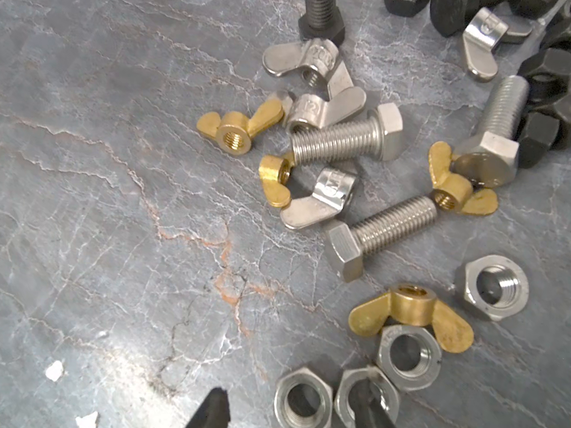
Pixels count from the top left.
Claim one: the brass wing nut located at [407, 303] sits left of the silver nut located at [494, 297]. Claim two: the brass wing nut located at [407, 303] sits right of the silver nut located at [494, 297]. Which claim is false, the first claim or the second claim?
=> The second claim
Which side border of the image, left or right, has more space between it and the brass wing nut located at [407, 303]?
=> Left
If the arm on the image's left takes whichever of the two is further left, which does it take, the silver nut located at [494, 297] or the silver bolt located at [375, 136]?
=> The silver bolt
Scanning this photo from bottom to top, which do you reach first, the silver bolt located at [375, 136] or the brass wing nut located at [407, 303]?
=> The brass wing nut
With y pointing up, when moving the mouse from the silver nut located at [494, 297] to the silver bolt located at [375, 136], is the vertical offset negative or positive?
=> Positive
